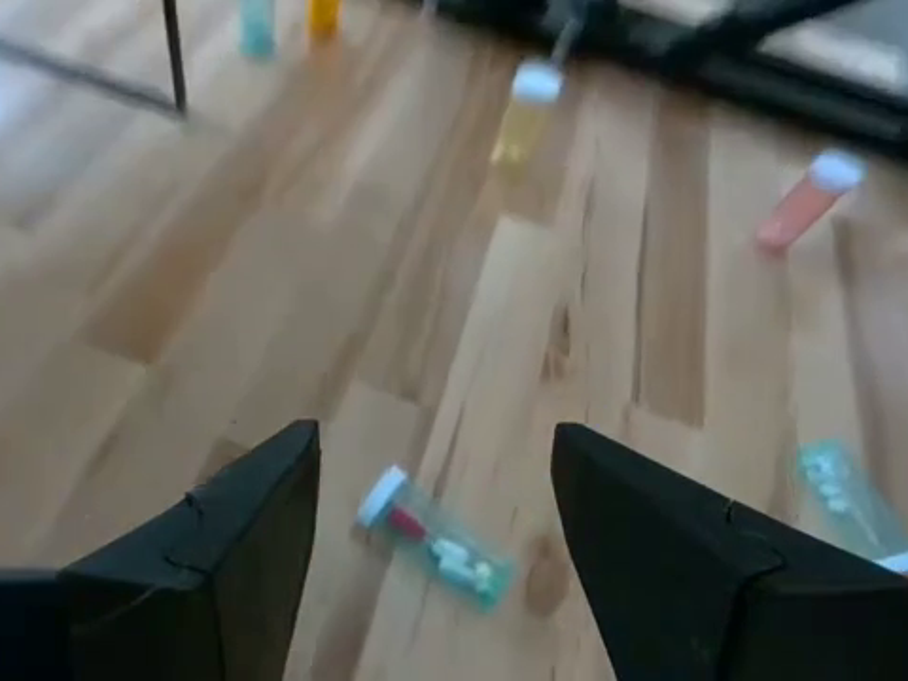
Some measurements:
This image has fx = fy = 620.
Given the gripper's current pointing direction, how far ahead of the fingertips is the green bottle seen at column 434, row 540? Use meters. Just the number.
0.114
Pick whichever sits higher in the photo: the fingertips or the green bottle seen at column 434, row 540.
the fingertips
